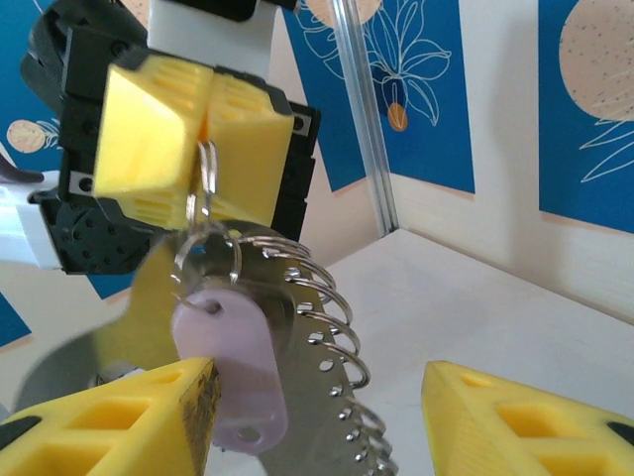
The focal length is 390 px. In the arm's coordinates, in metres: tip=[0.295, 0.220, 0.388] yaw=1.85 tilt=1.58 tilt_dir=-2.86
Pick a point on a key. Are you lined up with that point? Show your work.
Key: pixel (236, 372)
Going straight down, the gripper lands at: (335, 422)
Error right in the image ≈ -0.019 m
Error up in the image ≈ -0.001 m
Image right, in the arm's axes = (cos(yaw), sin(yaw)) = (cos(1.85), sin(1.85)) = (-0.276, 0.961)
Image up, in the arm's axes = (-sin(yaw), cos(yaw)) = (-0.961, -0.276)
Move = error right × image right + error up × image up = -0.019 × (-0.276, 0.961) + (-0.001) × (-0.961, -0.276) = (0.006, -0.018) m
New position = tip + move = (0.295, 0.220) + (0.006, -0.018) = (0.301, 0.202) m
Distance to move = √(0.006² + (-0.018)²) = 0.019 m
Lined up (within 0.02 m)? 0.019 < 0.02, so yes
